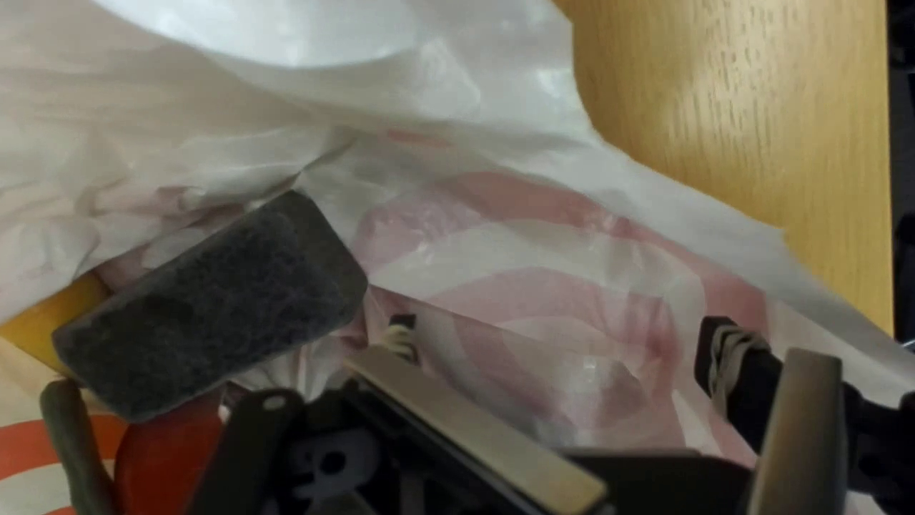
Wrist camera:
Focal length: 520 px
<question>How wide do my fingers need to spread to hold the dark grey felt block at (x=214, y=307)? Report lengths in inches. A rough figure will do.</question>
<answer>2 inches.</answer>
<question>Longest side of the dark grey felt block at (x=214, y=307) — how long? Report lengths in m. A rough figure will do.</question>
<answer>0.12 metres.</answer>
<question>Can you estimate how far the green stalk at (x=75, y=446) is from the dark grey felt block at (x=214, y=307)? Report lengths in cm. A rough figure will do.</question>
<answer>9 centimetres.</answer>
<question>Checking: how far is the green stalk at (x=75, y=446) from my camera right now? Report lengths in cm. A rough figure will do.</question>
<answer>21 centimetres.</answer>
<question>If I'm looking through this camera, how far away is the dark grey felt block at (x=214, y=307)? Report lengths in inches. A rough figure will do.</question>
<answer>8 inches.</answer>
